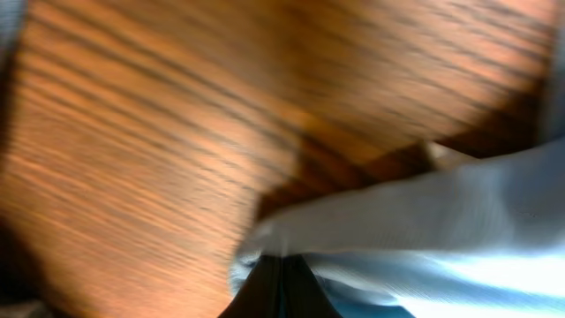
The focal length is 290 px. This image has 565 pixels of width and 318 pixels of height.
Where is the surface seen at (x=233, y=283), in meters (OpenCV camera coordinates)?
(-0.022, 0.054, 0.125)

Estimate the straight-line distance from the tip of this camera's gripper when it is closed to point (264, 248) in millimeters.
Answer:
10

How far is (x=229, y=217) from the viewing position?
0.340ft

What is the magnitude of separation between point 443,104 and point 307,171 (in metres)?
0.04

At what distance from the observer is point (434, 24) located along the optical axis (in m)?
0.06

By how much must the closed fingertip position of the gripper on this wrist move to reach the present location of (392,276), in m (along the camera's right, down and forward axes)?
(0.039, 0.007, 0.005)

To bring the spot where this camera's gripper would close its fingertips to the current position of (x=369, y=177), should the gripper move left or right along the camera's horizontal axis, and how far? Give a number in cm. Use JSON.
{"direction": "right", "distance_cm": 2.7}

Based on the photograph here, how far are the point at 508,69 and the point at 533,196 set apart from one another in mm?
36

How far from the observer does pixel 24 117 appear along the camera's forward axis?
9.2 cm

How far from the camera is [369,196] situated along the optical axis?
3.51 inches

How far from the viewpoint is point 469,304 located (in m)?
0.10

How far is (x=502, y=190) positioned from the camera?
0.08 meters

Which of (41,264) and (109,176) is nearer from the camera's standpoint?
(109,176)

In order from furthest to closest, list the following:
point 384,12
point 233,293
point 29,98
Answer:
1. point 233,293
2. point 29,98
3. point 384,12

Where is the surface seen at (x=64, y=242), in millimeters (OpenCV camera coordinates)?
(-97, 37, 126)

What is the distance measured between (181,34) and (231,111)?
2.3 centimetres

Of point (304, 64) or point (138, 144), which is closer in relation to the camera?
point (304, 64)

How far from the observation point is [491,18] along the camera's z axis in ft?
0.20

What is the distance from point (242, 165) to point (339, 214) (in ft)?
0.12

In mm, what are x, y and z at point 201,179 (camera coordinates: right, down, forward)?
(-27, 7, 96)

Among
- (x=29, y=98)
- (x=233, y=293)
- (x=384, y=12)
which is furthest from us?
(x=233, y=293)

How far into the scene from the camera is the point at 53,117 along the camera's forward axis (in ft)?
0.30

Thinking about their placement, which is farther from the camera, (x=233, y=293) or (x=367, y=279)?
(x=233, y=293)

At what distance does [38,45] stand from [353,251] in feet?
0.37

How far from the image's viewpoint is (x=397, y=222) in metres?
0.09

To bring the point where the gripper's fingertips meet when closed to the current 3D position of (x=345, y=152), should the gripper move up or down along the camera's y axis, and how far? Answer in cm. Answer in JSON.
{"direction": "up", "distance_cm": 3.6}

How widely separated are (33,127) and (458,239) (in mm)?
140
